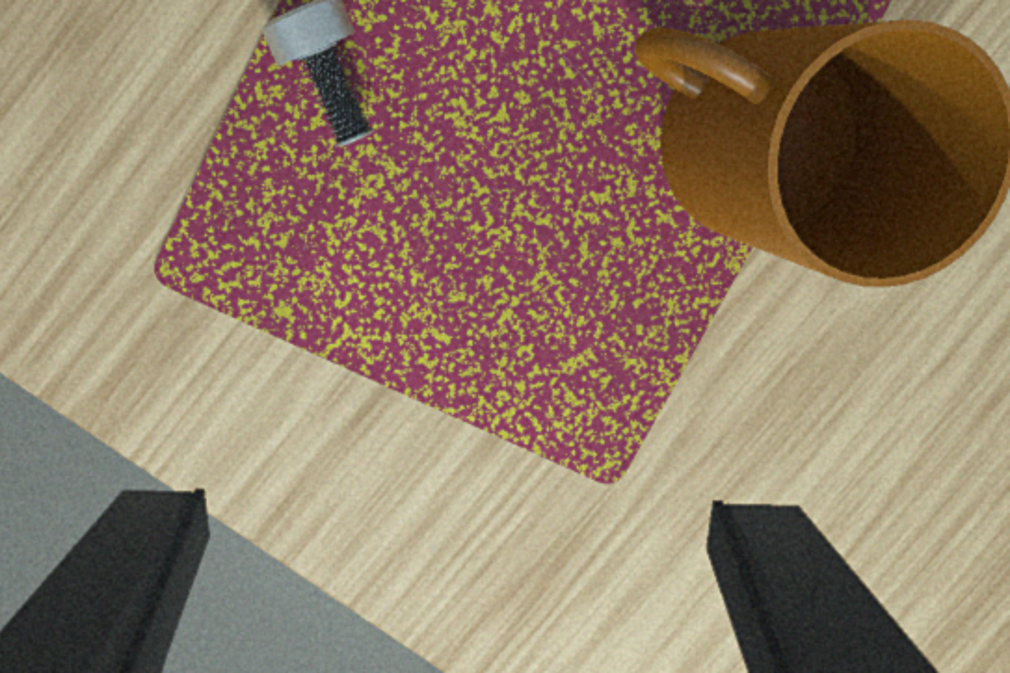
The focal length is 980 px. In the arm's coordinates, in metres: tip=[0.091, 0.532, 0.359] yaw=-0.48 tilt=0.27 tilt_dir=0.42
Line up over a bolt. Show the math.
Bolt: at (315, 45)
Going straight down, the gripper lands at: (333, 182)
Gap right in the picture: about -0.008 m
Gap up in the picture: about 0.051 m
Picture right, in the arm's axes = (cos(yaw), sin(yaw)) = (cos(-0.48), sin(-0.48)) = (0.887, -0.462)
Picture up, in the arm's axes = (-sin(yaw), cos(yaw)) = (0.462, 0.887)
Move = gap right * picture right + gap up * picture up = -0.008 * (0.887, -0.462) + 0.051 * (0.462, 0.887) = (0.016, 0.049) m
Goal = tip + move = (0.091, 0.532) + (0.016, 0.049) = (0.107, 0.581) m
Length of the move = sqrt(0.016^2 + 0.049^2) = 0.052 m
Already lined up (within 0.02 m)? 0.052 >= 0.02, so no
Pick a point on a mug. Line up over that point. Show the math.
Mug: at (850, 142)
Going straight down, the gripper lands at: (333, 182)
Gap right in the picture: about 0.210 m
Gap up in the picture: about 0.013 m
Picture right, in the arm's axes = (cos(yaw), sin(yaw)) = (cos(-0.48), sin(-0.48)) = (0.887, -0.462)
Picture up, in the arm's axes = (-sin(yaw), cos(yaw)) = (0.462, 0.887)
Move = gap right * picture right + gap up * picture up = 0.210 * (0.887, -0.462) + 0.013 * (0.462, 0.887) = (0.192, -0.085) m
Goal = tip + move = (0.091, 0.532) + (0.192, -0.085) = (0.283, 0.447) m
Length of the move = sqrt(0.192^2 + (-0.085)^2) = 0.210 m
Already lined up (within 0.02 m)? 0.210 >= 0.02, so no
